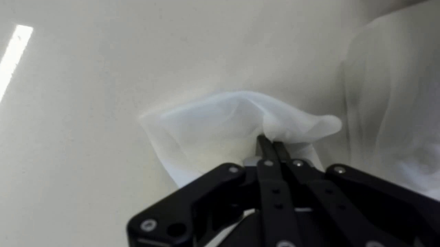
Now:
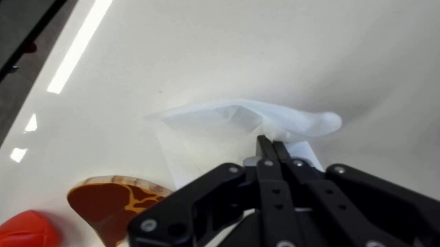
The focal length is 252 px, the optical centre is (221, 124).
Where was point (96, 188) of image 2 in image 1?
out of view
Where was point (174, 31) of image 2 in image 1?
out of view
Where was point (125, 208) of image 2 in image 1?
out of view
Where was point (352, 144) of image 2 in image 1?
hidden
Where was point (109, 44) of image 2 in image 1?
out of view
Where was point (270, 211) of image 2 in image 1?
on the gripper
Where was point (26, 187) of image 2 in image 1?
out of view
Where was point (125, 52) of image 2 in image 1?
out of view
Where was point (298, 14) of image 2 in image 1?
[100, 97]
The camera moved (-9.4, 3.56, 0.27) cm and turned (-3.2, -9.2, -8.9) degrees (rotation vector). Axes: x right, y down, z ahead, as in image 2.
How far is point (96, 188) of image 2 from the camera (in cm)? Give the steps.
In image 1: out of view, so can't triangulate
Depth ≈ 20.8 cm
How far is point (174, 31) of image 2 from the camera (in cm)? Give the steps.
In image 1: out of view, so can't triangulate
Depth ≈ 17.2 cm
